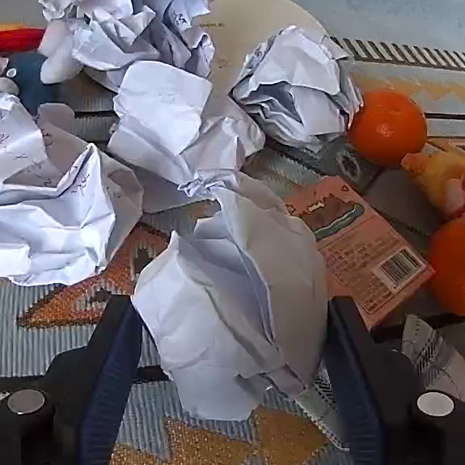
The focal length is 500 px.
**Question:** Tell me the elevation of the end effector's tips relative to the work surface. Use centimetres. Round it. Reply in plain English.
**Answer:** The tips are 3 centimeters up.

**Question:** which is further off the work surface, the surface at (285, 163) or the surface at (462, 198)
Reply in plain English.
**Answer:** It's the surface at (462, 198).

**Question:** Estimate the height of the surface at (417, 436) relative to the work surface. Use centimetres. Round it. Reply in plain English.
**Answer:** Its height is 7 centimeters.

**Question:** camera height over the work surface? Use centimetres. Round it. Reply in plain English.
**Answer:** The camera is at 15 centimeters.

